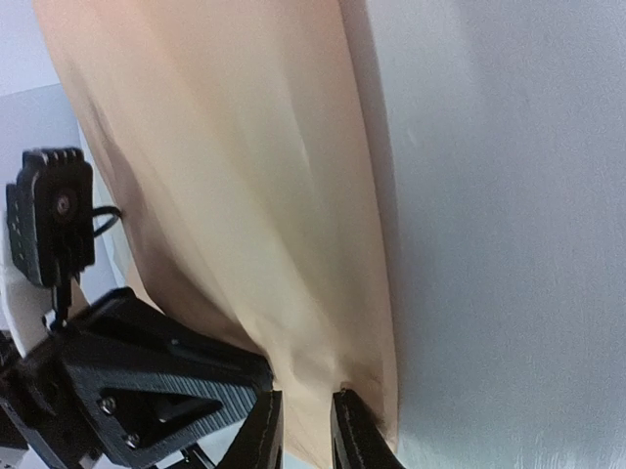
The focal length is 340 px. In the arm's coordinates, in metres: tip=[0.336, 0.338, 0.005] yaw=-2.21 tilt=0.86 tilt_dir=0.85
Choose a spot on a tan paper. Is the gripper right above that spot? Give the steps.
Tan paper: at (218, 109)
Spot straight below the gripper: (331, 391)
Gap right in the image: about -0.040 m
Gap up in the image: about 0.082 m
Image right, in the arm's axes = (cos(yaw), sin(yaw)) = (cos(-2.21), sin(-2.21)) = (-0.597, -0.803)
Image up, in the arm's axes = (-sin(yaw), cos(yaw)) = (0.803, -0.597)
Move = gap right * image right + gap up * image up = -0.040 * (-0.597, -0.803) + 0.082 * (0.803, -0.597) = (0.090, -0.017) m
Goal = tip + move = (0.336, 0.338) + (0.090, -0.017) = (0.426, 0.321) m
Length of the move = sqrt(0.090^2 + (-0.017)^2) = 0.092 m
Lined up (within 0.02 m)? 0.092 >= 0.02, so no
